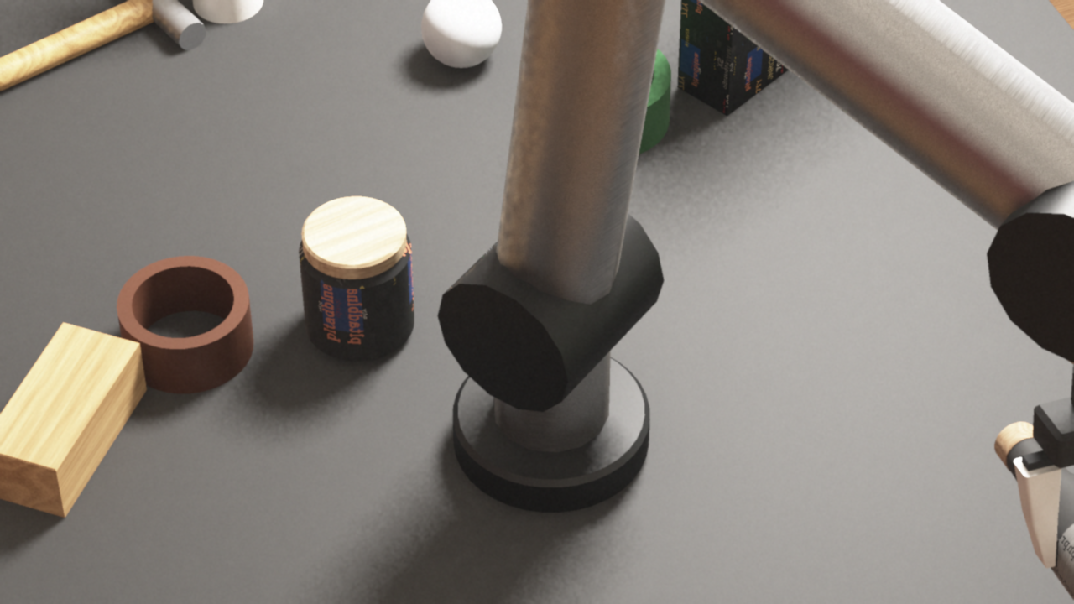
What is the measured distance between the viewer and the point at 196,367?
2039 mm

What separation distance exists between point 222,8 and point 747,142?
0.464 m

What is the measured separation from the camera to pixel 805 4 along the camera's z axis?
1569 mm

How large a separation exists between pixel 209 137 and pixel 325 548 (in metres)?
0.452

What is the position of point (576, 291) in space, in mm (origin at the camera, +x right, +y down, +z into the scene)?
(27, -7, 1852)

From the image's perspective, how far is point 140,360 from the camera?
80.03 inches

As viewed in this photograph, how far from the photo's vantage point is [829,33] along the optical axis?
156.9cm

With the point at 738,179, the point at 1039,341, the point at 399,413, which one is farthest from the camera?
the point at 738,179

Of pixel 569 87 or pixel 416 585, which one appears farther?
pixel 416 585

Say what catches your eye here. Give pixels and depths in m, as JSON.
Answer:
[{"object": "ball", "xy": [461, 31], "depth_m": 2.273}]

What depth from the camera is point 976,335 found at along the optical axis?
2.098 m

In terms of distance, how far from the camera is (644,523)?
1967mm

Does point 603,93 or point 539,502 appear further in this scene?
point 539,502

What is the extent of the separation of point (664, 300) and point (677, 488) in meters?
0.191

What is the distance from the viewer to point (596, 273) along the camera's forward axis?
6.057 ft

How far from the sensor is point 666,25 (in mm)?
2359

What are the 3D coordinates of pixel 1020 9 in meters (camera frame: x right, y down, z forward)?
(0.415, -0.251, 2.374)

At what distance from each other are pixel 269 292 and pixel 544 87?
1.577ft
